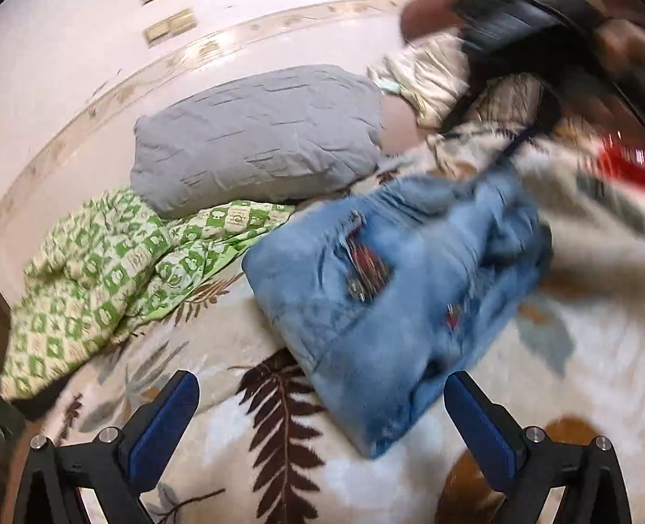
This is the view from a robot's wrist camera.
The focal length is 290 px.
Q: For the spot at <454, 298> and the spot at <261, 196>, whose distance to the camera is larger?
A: spot at <261, 196>
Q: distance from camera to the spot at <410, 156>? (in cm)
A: 60.1
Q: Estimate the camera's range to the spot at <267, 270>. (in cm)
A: 23.8
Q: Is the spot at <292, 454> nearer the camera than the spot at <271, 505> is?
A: no
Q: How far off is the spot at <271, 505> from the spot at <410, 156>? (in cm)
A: 65.3
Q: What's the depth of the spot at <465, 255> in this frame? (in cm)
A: 14.4
